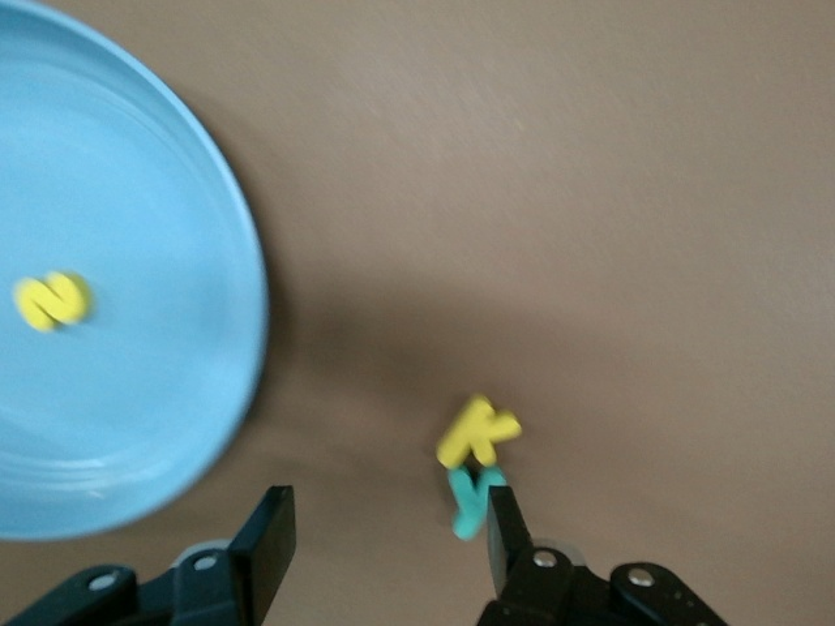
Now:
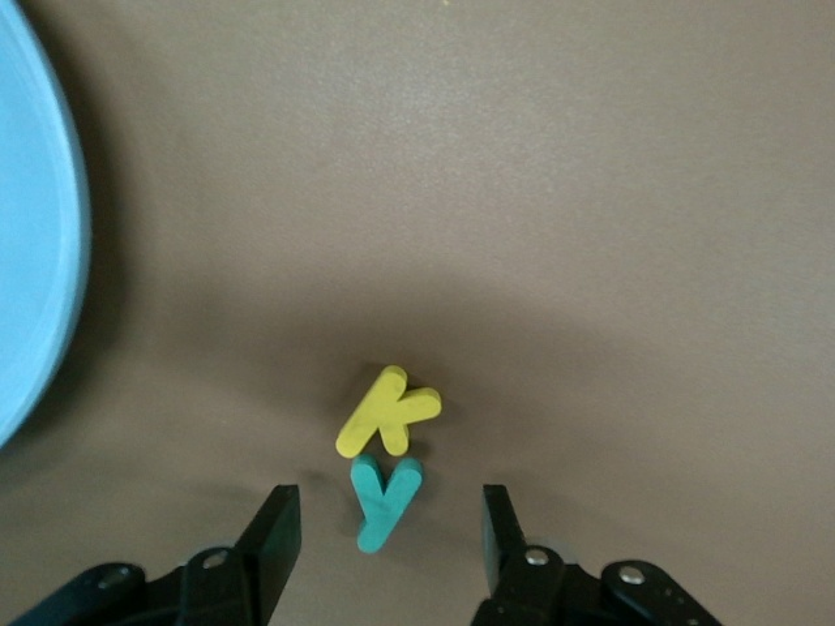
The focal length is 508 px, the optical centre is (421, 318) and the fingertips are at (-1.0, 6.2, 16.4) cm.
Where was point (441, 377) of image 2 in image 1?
[517, 402]
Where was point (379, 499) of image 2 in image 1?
[472, 498]
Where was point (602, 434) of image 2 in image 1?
[641, 441]
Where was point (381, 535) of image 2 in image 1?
[474, 525]
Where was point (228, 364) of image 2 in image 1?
[355, 396]
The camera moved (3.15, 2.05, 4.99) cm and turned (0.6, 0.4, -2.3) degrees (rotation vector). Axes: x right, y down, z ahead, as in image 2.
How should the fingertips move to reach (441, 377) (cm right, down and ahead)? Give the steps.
In image 1: (517, 402)
Lens distortion: small
Without the rotation = (517, 402) rotated by (-0.6, -0.4, 2.3) degrees = (510, 411)
Parallax in x = 510 - 441 = 69 px
Pixels from centre = 510 - 421 = 89 px
Depth = (focal length * move right - pixels from centre * move ahead) / parallax = (508 * 3.15 - 89 * 4.99) / 69 = (1600.2 - 444.11) / 69 = 1156.09 / 69 = 16.8 cm
Right of the camera = (x - centre x) * depth / focal length = (441 - 421) * 16.8 / 508 = 0.7 cm
Down from the camera = (y - centre y) * depth / focal length = (377 - 318) * 16.8 / 508 = 2.0 cm
Offset = (right, down, depth) - fingertips = (0.7, 2.0, 16.8) - (-1.0, 6.2, 16.4) = (1.7, -4.2, 0.4) cm
Between the fingers? no
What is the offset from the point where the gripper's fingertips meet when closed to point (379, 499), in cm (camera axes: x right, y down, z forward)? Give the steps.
In image 1: (472, 498)
Lens distortion: small
Without the rotation = (472, 498) rotated by (-0.6, -0.4, 2.3) degrees = (461, 506)
Parallax in x = 461 - 379 = 82 px
Pixels from centre = 461 - 421 = 40 px
Depth = (focal length * move right - pixels from centre * move ahead) / parallax = (508 * 3.15 - 40 * 4.99) / 82 = (1600.2 - 199.6) / 82 = 1400.6 / 82 = 17.1 cm
Right of the camera = (x - centre x) * depth / focal length = (379 - 421) * 17.1 / 508 = -1.4 cm
Down from the camera = (y - centre y) * depth / focal length = (499 - 318) * 17.1 / 508 = 6.1 cm
Offset = (right, down, depth) - fingertips = (-1.4, 6.1, 17.1) - (-1.0, 6.2, 16.4) = (-0.4, -0.1, 0.7) cm
Between the fingers? maybe
